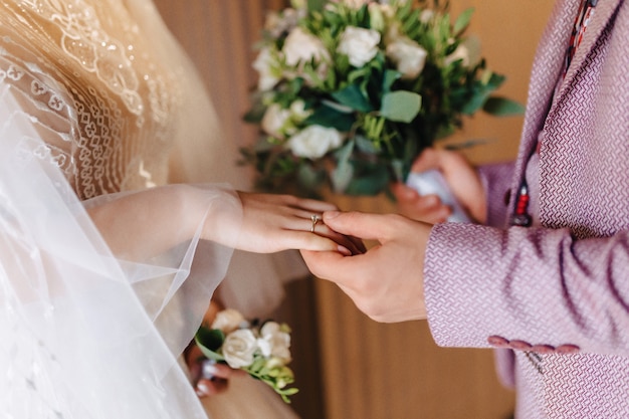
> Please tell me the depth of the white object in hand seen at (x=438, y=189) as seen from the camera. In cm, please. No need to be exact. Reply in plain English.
127 cm.
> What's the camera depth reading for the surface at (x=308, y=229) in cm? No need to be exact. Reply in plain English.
Maybe 95 cm.
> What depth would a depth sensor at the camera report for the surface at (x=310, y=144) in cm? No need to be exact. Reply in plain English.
118 cm.
